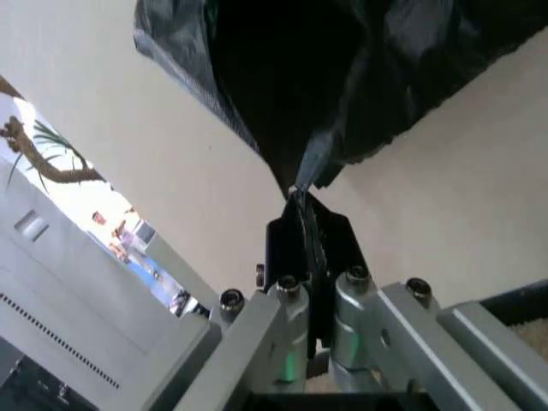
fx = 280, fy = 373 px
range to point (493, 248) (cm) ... 39
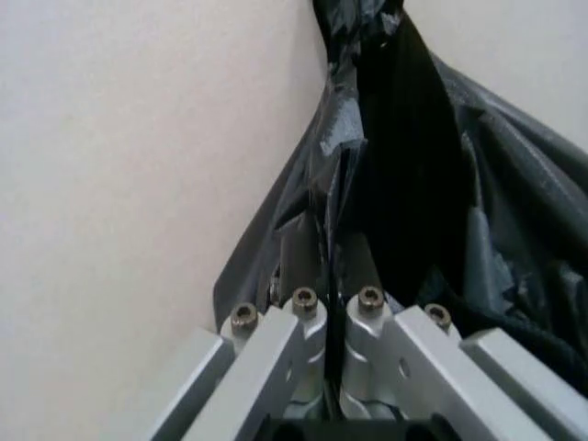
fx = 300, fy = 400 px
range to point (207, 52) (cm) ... 18
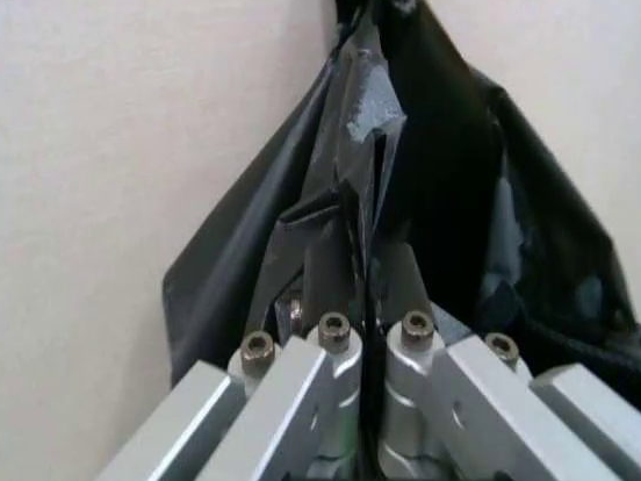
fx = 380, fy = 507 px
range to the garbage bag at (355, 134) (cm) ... 12
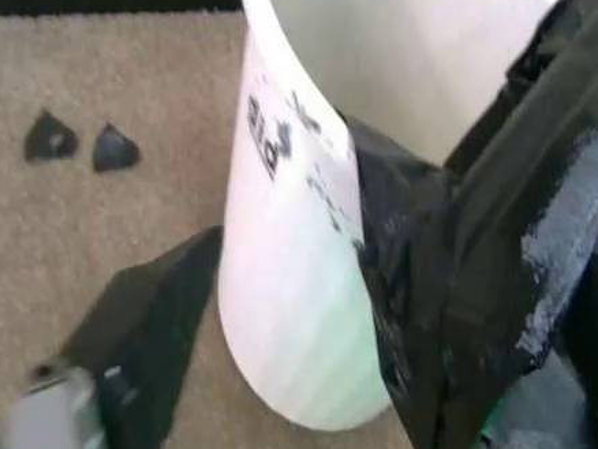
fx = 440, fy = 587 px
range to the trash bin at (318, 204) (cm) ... 22
